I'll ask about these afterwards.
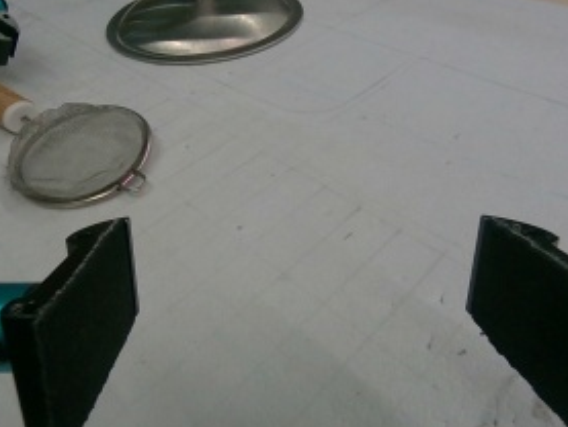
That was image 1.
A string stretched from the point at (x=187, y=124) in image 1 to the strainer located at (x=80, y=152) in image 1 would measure 5.7 cm.
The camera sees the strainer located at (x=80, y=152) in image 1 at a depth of 22.2 cm.
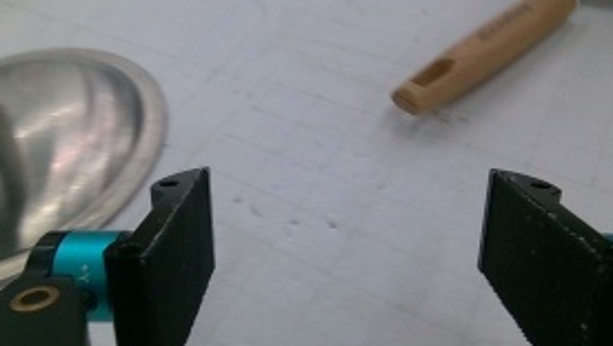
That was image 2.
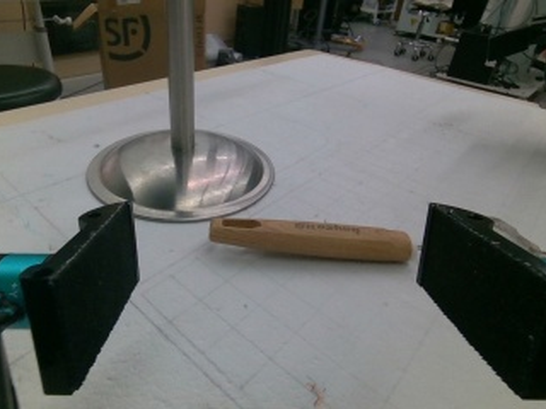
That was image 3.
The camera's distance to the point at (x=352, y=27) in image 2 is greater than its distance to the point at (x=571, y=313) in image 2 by 18.7 cm.
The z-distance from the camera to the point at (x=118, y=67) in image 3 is 176.0 cm.
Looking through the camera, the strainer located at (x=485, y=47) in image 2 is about 21.2 cm away.
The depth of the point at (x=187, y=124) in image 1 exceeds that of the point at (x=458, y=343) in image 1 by 9.3 cm.
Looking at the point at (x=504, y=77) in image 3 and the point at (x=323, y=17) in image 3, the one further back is the point at (x=323, y=17) in image 3.
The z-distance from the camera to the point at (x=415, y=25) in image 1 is 31.7 cm.
